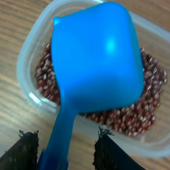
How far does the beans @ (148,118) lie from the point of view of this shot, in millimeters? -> 166 millimeters.
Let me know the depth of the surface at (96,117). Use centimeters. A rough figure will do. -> 15 centimeters.
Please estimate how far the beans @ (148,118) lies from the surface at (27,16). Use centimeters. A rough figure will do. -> 19 centimeters.
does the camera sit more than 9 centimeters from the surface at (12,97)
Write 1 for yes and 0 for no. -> 1
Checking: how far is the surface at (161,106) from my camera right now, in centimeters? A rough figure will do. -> 22 centimeters.
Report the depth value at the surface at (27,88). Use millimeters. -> 113 millimeters.
